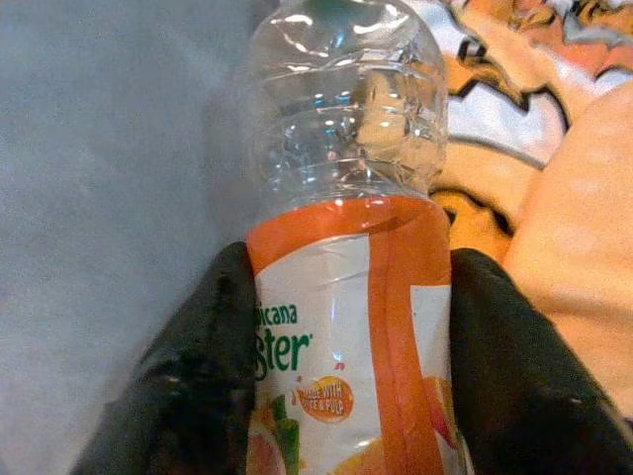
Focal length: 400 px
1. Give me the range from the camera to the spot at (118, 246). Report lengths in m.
It's about 0.098 m away.
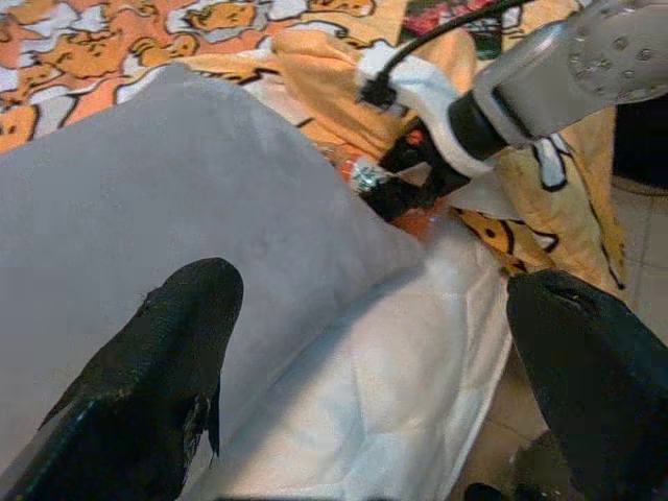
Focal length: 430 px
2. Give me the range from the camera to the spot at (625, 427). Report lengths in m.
It's about 0.064 m away.
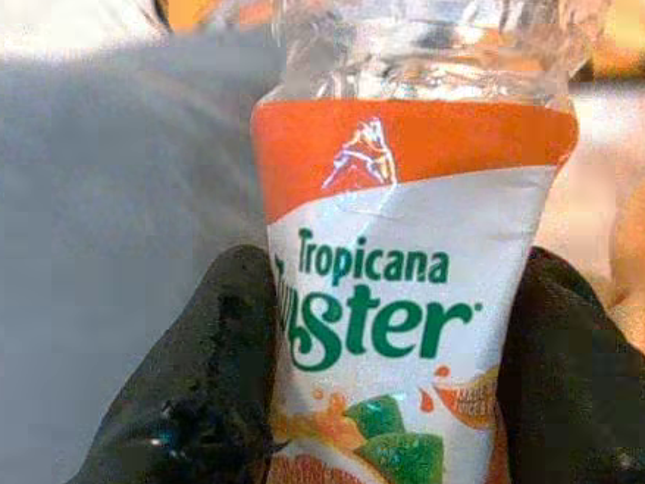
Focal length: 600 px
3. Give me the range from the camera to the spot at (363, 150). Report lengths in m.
It's about 0.071 m away.
